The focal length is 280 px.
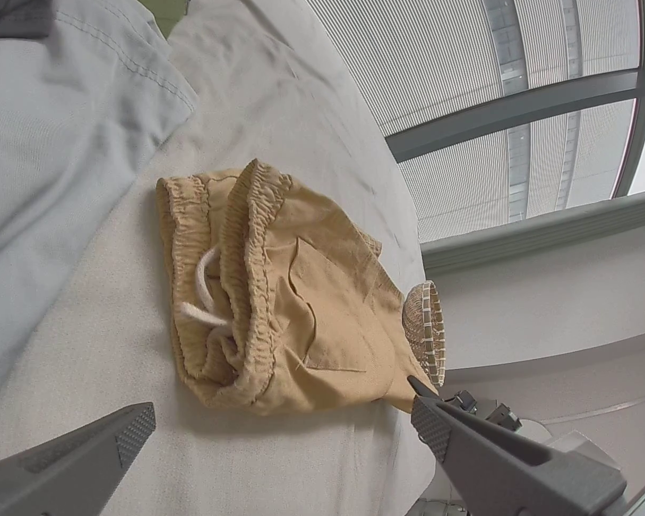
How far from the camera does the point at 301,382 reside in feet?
0.622

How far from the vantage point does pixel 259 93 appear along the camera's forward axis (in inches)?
12.14

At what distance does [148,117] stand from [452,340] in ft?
7.088

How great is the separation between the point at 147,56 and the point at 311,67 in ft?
1.449

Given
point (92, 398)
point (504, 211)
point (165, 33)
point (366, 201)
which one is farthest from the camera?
point (504, 211)

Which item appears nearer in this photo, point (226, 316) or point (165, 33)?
point (226, 316)

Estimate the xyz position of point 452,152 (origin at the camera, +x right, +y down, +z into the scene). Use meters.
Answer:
(0.712, -0.564, 1.397)

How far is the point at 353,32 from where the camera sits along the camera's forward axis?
0.983m

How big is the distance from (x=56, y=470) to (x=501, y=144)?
1.782 meters

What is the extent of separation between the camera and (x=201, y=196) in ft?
0.544

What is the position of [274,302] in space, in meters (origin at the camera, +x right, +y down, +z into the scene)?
(-0.034, 0.032, 0.192)

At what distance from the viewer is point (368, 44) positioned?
1032mm

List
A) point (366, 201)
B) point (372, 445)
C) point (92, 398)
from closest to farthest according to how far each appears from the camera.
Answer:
point (92, 398) → point (372, 445) → point (366, 201)

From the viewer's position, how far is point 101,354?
10.8cm

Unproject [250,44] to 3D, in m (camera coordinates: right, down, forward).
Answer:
(-0.088, -0.295, 0.312)

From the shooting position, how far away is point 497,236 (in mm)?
1747

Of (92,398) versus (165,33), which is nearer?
(92,398)

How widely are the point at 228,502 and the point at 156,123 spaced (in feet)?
0.900

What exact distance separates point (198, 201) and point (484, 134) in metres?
1.527

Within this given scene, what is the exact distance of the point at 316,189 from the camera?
389 mm

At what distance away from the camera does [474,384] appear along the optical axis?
6.821 ft

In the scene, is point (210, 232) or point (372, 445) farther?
point (372, 445)

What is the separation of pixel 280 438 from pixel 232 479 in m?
0.064
